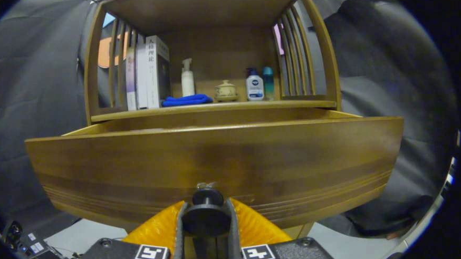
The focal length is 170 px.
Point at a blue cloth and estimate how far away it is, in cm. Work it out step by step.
Location: (195, 99)
Opposite edges: (163, 102), (209, 98)
Apparent span = sqrt((209 - 163)**2 + (102 - 98)**2) = 46 px
True span ~ 14.0 cm
Depth = focal length * true span / apparent span = 170 * 14.0 / 46 = 51.7 cm
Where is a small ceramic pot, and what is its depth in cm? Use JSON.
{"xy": [225, 90], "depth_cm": 55.1}
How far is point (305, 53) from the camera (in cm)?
35.1
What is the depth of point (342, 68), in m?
0.685
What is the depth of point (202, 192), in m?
0.127
